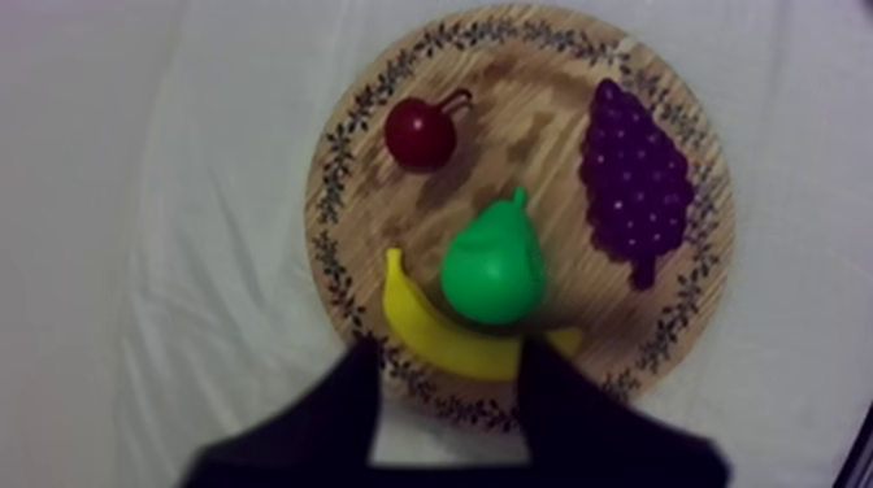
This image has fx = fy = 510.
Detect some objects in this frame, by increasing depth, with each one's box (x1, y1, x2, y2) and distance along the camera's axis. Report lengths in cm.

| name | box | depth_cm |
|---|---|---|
| purple grape bunch | [579, 79, 694, 289] | 28.8 |
| green pear | [440, 187, 546, 326] | 31.1 |
| red cherry | [385, 88, 472, 170] | 33.9 |
| yellow banana | [383, 249, 582, 382] | 34.9 |
| round wooden plate | [305, 5, 734, 431] | 35.4 |

